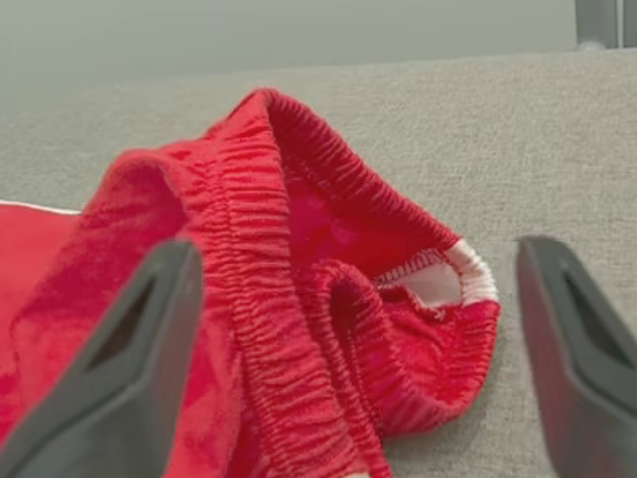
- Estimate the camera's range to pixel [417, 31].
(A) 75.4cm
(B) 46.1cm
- A
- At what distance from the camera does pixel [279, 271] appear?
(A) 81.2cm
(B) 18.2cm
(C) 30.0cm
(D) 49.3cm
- B
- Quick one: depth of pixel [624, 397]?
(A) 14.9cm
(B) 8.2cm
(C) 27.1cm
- B
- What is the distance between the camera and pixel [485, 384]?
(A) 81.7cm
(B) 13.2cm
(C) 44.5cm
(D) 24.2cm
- D
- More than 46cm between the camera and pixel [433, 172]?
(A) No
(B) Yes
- A
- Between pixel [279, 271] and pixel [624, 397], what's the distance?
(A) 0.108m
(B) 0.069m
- A
